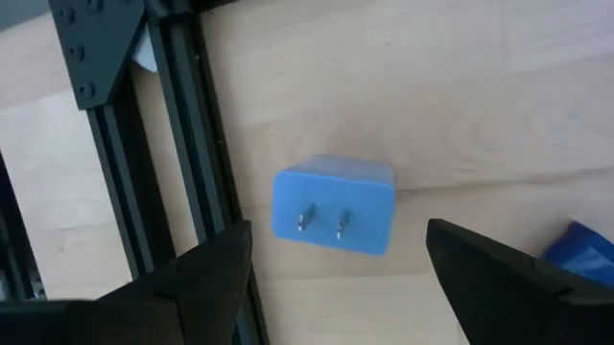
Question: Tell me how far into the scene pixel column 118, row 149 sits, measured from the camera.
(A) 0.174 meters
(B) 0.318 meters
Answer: (A)

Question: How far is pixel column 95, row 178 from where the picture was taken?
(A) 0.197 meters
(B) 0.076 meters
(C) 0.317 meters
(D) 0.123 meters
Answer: (A)

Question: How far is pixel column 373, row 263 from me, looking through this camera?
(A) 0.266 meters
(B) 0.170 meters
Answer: (B)

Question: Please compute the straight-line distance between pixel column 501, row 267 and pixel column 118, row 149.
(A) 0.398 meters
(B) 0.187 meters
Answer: (B)

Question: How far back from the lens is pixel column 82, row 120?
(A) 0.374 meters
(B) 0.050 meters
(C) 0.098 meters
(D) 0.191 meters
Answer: (D)

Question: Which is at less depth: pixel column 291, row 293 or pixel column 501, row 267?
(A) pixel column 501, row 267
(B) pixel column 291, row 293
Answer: (A)

